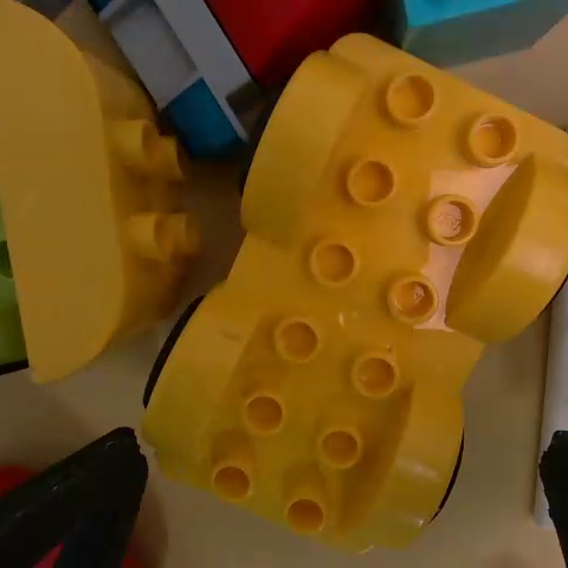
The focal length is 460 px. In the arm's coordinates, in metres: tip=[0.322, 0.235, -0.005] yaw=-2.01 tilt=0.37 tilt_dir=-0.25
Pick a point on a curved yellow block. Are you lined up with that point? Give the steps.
Curved yellow block: at (101, 233)
Going straight down, the gripper lands at: (341, 456)
Gap right in the picture ≈ -0.039 m
Gap up in the picture ≈ 0.045 m
Picture right, in the arm's axes = (cos(yaw), sin(yaw)) = (cos(-2.01), sin(-2.01)) = (-0.425, -0.905)
Picture up, in the arm's axes = (-sin(yaw), cos(yaw)) = (0.905, -0.425)
Move = gap right × picture right + gap up × picture up = -0.039 × (-0.425, -0.905) + 0.045 × (0.905, -0.425) = (0.057, 0.016) m
New position = tip + move = (0.322, 0.235) + (0.057, 0.016) = (0.379, 0.251) m
Length of the move = √(0.057² + 0.016²) = 0.059 m
Lined up (within 0.02 m)? 0.059 ≥ 0.02, so no
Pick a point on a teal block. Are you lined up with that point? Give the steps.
Teal block: at (445, 32)
Going straight down, the gripper lands at: (341, 456)
Gap right in the picture ≈ 0.020 m
Gap up in the picture ≈ 0.080 m
Picture right, in the arm's axes = (cos(yaw), sin(yaw)) = (cos(-2.01), sin(-2.01)) = (-0.425, -0.905)
Picture up, in the arm's axes = (-sin(yaw), cos(yaw)) = (0.905, -0.425)
Move = gap right × picture right + gap up × picture up = 0.020 × (-0.425, -0.905) + 0.080 × (0.905, -0.425) = (0.064, -0.052) m
New position = tip + move = (0.322, 0.235) + (0.064, -0.052) = (0.386, 0.183) m
Length of the move = √(0.064² + (-0.052)²) = 0.082 m
Lined up (within 0.02 m)? 0.082 ≥ 0.02, so no
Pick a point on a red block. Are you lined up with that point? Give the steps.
Red block: at (272, 34)
Going straight down, the gripper lands at: (341, 456)
Gap right in the picture ≈ -0.011 m
Gap up in the picture ≈ 0.081 m
Picture right, in the arm's axes = (cos(yaw), sin(yaw)) = (cos(-2.01), sin(-2.01)) = (-0.425, -0.905)
Picture up, in the arm's axes = (-sin(yaw), cos(yaw)) = (0.905, -0.425)
Move = gap right × picture right + gap up × picture up = -0.011 × (-0.425, -0.905) + 0.081 × (0.905, -0.425) = (0.078, -0.024) m
New position = tip + move = (0.322, 0.235) + (0.078, -0.024) = (0.400, 0.211) m
Length of the move = √(0.078² + (-0.024)²) = 0.082 m
Lined up (within 0.02 m)? 0.082 ≥ 0.02, so no
